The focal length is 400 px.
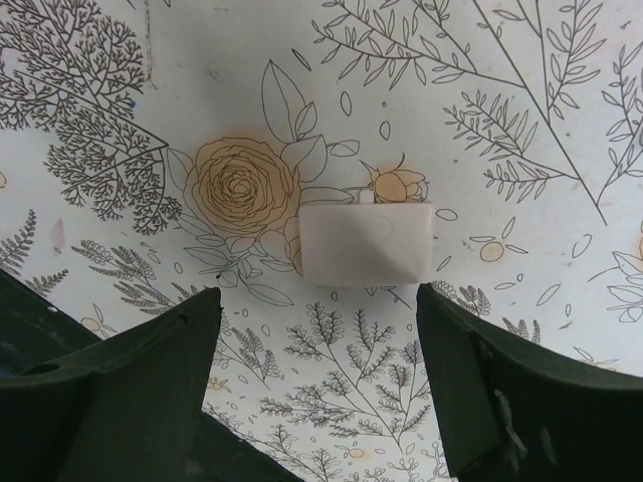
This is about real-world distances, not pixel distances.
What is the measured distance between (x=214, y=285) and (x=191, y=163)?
0.176 feet

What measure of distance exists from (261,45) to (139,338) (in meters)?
0.09

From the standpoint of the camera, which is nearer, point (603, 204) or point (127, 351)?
point (127, 351)

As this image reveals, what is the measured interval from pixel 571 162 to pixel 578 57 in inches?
1.31

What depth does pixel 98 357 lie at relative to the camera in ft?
0.27

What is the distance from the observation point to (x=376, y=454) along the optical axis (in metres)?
0.23

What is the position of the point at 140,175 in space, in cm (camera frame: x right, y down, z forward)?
(-6.5, -2.5, 14.0)

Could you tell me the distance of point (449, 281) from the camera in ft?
0.53

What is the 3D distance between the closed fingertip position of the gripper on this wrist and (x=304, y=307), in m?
0.02

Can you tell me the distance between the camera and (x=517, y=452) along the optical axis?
73 mm

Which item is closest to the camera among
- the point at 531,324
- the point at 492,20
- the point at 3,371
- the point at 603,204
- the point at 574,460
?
the point at 574,460

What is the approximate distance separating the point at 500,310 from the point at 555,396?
114mm

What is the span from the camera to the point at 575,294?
0.531 feet

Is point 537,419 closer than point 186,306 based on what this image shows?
Yes

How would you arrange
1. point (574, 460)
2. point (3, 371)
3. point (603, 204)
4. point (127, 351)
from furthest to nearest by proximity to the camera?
point (3, 371), point (603, 204), point (127, 351), point (574, 460)

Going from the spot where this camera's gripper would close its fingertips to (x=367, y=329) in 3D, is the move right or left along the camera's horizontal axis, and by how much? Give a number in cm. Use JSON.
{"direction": "right", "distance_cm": 2.2}

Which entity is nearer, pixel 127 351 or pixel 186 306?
pixel 127 351

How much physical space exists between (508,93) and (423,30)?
0.03 m

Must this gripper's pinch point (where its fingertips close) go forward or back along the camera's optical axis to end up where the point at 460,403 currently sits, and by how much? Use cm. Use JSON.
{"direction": "back", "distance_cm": 4.8}

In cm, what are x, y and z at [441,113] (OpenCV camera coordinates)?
(3.8, -4.2, 12.6)

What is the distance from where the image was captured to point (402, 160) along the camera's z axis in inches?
5.28

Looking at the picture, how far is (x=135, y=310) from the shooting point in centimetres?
17.5

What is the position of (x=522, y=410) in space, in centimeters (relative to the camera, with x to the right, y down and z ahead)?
(3.6, 3.0, 7.1)

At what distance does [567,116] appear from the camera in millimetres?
125

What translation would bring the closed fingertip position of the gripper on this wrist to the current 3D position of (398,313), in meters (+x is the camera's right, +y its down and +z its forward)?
(0.034, 0.010, 0.021)

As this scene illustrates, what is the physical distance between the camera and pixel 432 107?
0.12 m

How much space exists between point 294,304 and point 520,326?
100mm
